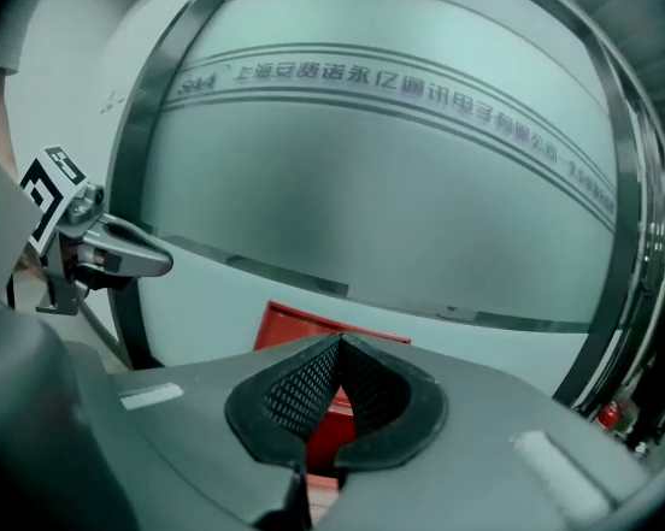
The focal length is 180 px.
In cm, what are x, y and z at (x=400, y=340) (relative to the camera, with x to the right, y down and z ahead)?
(16.6, 18.8, 42.2)

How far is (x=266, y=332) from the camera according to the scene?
0.44 metres

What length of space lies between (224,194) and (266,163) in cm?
13.9

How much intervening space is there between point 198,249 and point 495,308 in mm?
833

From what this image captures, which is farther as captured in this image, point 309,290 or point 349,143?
point 309,290

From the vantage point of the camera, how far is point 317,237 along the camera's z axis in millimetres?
400

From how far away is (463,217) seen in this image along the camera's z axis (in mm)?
347

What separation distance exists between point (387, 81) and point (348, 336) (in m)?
0.52

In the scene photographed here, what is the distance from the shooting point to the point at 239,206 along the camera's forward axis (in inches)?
16.03

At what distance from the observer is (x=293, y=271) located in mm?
425

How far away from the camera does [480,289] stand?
0.38m

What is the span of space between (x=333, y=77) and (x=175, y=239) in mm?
628

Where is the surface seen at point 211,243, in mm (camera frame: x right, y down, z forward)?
(-327, -52, 440)

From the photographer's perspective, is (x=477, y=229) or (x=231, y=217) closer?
(x=477, y=229)

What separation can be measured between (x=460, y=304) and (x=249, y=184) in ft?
1.95

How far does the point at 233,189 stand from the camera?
39.9cm

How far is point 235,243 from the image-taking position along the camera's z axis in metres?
0.43

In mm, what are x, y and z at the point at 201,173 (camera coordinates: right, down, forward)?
(-362, -240, 401)

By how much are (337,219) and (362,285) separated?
0.524 ft

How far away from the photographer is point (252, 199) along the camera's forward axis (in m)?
0.40
